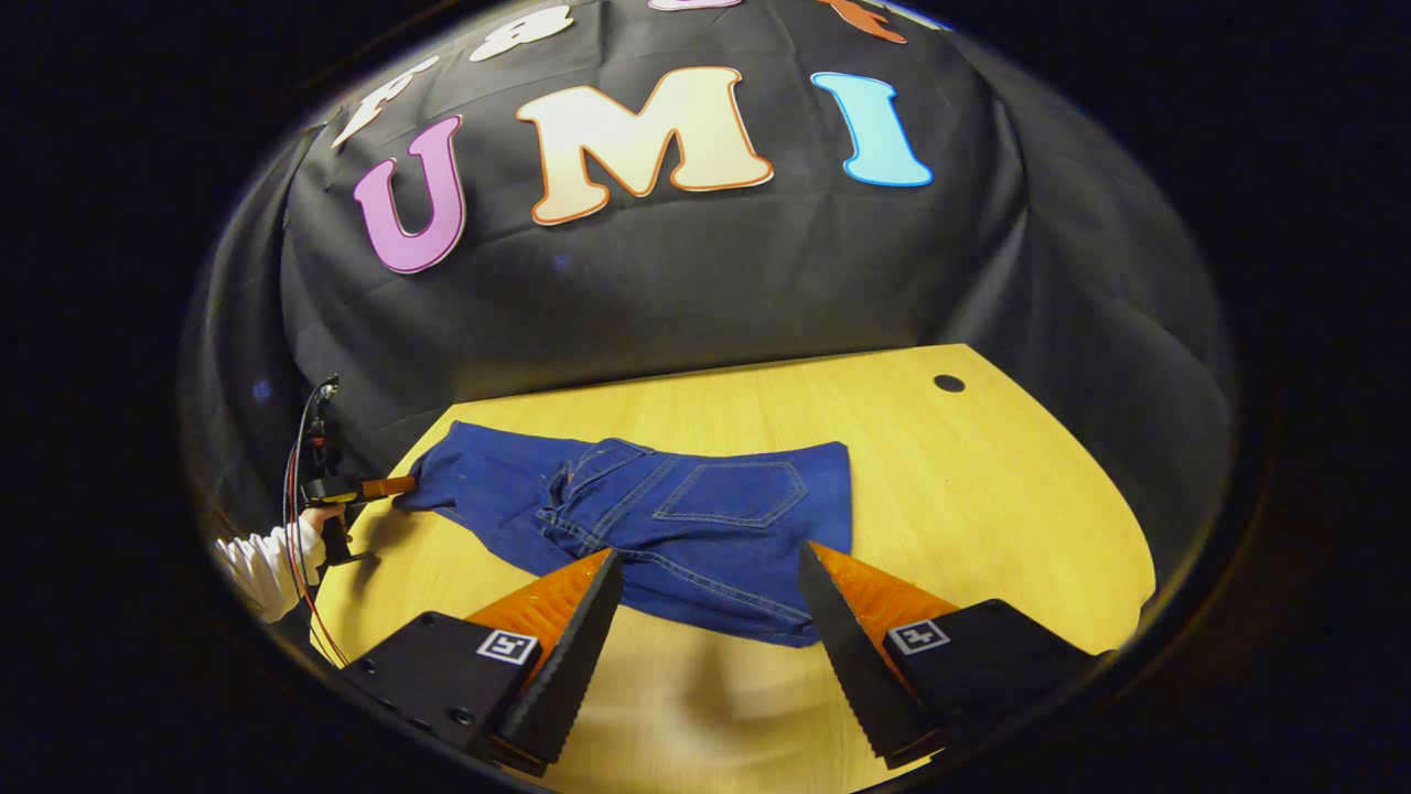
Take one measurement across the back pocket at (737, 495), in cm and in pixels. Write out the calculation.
Physical size ≈ 12.6 cm
Endpoints: (671, 495), (805, 495)
Size in the image = 805 - 671 = 134 px
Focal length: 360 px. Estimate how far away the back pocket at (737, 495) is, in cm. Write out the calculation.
Distance = focal length · physical size / size in the image = 360 · 12.6 / 134 = 33.9 cm
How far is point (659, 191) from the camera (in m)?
0.420
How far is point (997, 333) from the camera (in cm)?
60.8
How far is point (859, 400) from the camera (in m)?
0.490
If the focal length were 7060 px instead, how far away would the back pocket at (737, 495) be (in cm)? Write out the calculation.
Distance = focal length · physical size / size in the image = 7060 · 12.6 / 134 = 663.9 cm
